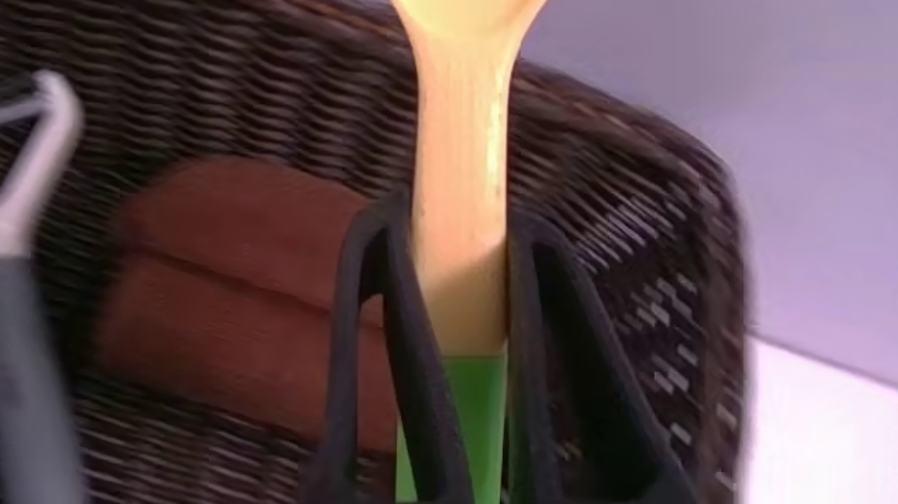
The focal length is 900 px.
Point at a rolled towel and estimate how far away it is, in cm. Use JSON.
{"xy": [234, 290], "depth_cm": 24.6}
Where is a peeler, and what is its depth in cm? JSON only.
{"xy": [6, 276], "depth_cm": 27.5}
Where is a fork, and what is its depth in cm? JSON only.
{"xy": [472, 28], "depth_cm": 12.2}
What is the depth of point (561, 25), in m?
0.259
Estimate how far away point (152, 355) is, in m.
0.252
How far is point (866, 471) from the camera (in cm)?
37.7
